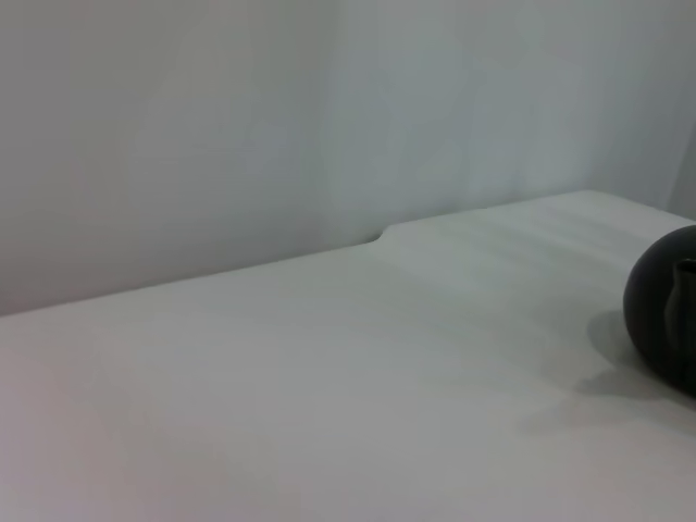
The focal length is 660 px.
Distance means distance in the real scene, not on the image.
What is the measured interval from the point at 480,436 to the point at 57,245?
26.1 cm

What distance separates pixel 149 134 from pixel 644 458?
322mm

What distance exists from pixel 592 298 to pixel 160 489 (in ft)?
1.168

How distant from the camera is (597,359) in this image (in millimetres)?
406

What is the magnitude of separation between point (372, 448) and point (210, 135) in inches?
9.26

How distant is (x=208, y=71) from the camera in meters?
0.411

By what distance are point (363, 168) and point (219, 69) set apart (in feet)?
0.525

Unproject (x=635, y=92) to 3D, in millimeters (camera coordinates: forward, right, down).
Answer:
(783, 345, -201)

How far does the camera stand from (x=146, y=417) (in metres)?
0.295

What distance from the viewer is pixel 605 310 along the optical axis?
479 millimetres

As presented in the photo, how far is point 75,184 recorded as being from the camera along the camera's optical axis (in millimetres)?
384

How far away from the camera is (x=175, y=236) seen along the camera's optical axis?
44.3 cm

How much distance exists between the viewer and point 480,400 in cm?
34.5

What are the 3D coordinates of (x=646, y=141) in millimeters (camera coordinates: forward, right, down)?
(857, 392, -157)

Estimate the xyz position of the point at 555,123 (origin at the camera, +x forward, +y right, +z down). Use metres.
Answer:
(0.697, 0.224, -0.147)

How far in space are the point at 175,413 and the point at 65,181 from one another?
0.532 feet

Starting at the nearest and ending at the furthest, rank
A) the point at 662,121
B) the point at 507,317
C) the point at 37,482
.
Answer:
the point at 37,482 → the point at 507,317 → the point at 662,121

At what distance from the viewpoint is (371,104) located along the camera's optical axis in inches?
20.26

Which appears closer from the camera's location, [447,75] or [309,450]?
[309,450]

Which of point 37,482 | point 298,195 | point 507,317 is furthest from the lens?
point 298,195

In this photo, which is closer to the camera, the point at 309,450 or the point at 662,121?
the point at 309,450

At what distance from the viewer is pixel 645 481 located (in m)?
0.301

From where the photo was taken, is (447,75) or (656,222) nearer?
(447,75)
